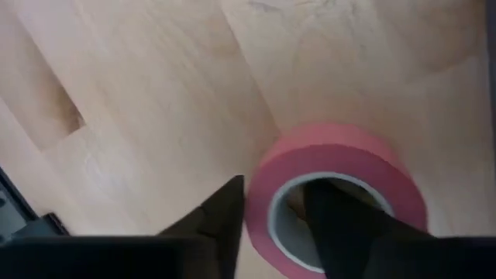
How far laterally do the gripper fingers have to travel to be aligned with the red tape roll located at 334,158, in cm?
right by 1.5 cm
